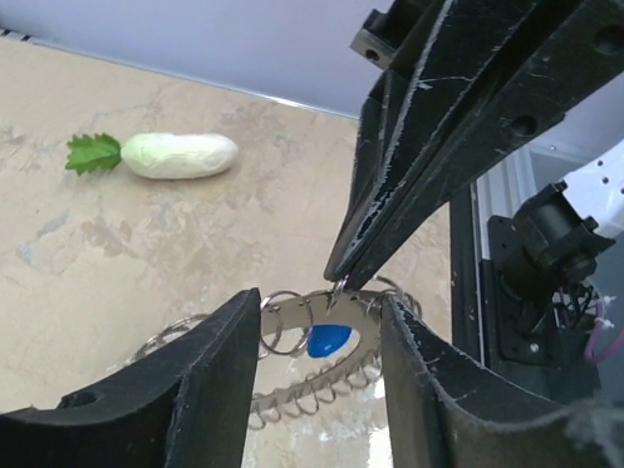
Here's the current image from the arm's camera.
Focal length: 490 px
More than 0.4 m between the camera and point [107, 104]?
Yes
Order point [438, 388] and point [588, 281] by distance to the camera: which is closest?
Between point [438, 388] and point [588, 281], the one that comes first in depth is point [438, 388].
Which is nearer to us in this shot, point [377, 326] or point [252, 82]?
In the comparison between point [377, 326] and point [252, 82], the closer to the camera is point [377, 326].
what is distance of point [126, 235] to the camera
The image puts point [126, 235] at a depth of 0.542 m.
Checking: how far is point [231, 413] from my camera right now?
The camera sees point [231, 413] at a depth of 0.109 m.
